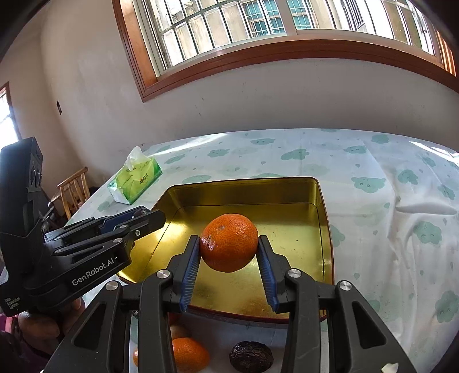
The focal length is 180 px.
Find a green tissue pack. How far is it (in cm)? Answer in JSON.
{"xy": [140, 170], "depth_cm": 40.0}
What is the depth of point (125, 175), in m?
0.384
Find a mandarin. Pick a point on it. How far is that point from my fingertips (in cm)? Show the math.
Where the fingertips would meet: at (230, 244), depth ≈ 12.9 cm
Mandarin: at (228, 244), depth ≈ 10.0 cm
Forward = object depth - fingertip depth = 10.0 - 12.9 = -2.9 cm
Right of the fingertips ≈ -0.1 cm
Down from the fingertips ≈ -0.8 cm
Total distance = √(forward² + right² + down²) = √((-2.9)² + (-0.1)² + (-0.8)²) = 3.0 cm
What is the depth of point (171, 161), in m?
0.514
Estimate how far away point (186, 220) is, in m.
0.285
